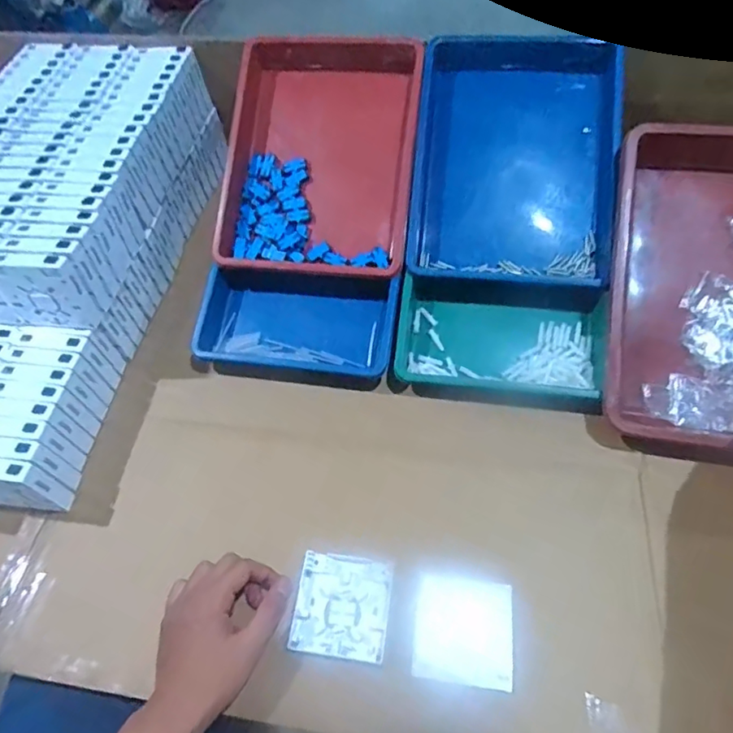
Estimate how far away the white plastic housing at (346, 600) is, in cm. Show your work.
Endpoints: (350, 556), (333, 657)
True span ≈ 9.6 cm
Span in pixels = √((350 - 333)² + (657 - 556)²) = 102 px
Focal length ≈ 530 px
Distance = focal length × true span / span in pixels = 530 × 9.6 / 102 = 49.9 cm
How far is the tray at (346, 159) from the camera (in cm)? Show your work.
Endpoints: (317, 37), (318, 275)
True span ≈ 30.4 cm
Span in pixels = √((318 - 317)² + (275 - 37)²) = 238 px
Distance = focal length × true span / span in pixels = 530 × 30.4 / 238 = 67.7 cm
